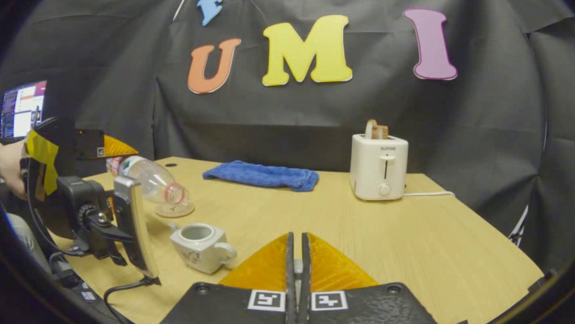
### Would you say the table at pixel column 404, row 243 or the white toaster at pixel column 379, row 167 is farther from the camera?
The white toaster.

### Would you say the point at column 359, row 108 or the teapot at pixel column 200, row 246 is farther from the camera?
The point at column 359, row 108.

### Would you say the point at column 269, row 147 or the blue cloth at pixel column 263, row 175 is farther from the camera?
The point at column 269, row 147.

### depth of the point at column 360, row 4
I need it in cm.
Approx. 52.6cm.

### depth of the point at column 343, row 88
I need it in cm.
Approx. 63.7cm.

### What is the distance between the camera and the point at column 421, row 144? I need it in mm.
Approx. 585mm.

